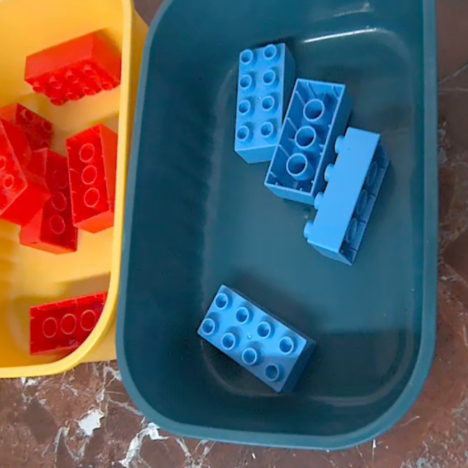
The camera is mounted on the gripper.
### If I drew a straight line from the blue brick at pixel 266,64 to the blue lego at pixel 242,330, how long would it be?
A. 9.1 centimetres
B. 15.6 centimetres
B

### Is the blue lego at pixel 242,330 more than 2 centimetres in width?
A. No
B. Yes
B

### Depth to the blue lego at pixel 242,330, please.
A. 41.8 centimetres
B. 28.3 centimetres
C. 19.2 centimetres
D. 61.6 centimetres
B

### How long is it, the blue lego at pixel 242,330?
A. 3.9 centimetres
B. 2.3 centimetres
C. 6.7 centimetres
C

